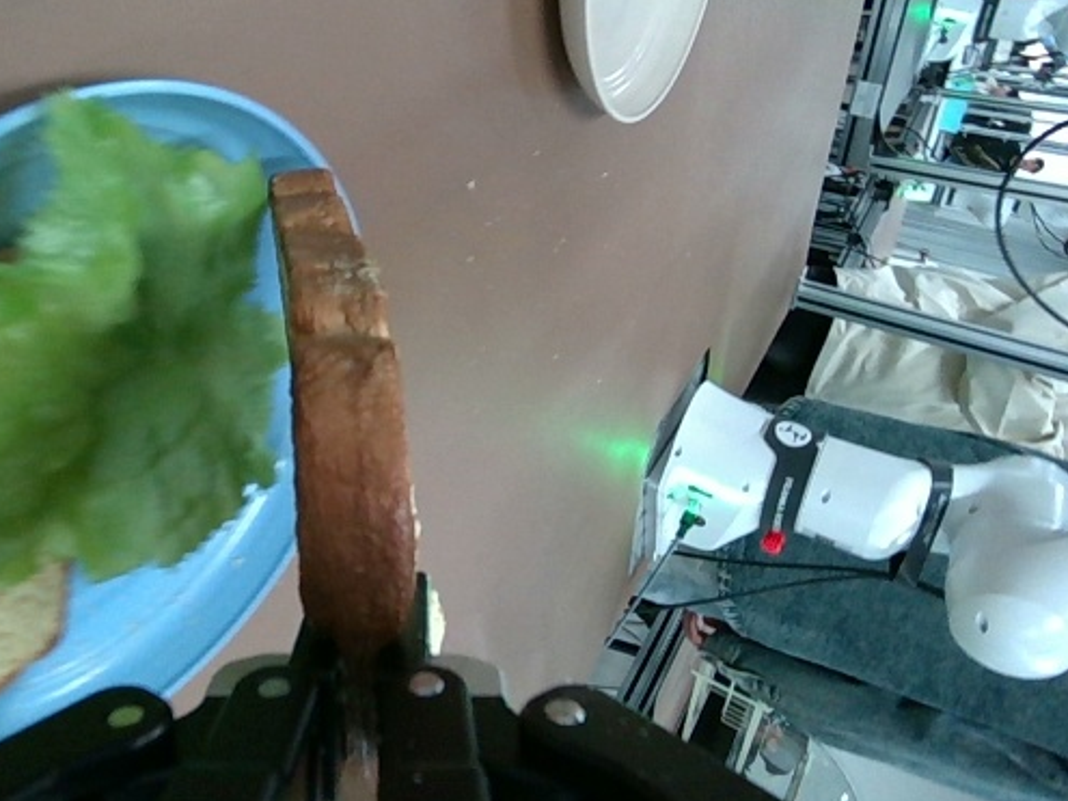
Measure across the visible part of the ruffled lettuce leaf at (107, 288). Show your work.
Physical span ~ 10.1 cm
Edges: (83, 566), (123, 117)
Span in the image = sqrt((123 - 83)**2 + (566 - 117)**2) = 451 px
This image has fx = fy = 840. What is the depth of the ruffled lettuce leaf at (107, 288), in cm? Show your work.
Depth = focal length * physical span / span in the image = 840 * 10.1 / 451 = 18.8 cm
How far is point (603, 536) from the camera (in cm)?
81.3
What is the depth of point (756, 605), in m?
0.997
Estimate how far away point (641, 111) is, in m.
0.494
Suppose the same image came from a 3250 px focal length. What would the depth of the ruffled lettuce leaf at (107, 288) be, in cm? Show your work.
Depth = focal length * physical span / span in the image = 3250 * 10.1 / 451 = 72.8 cm
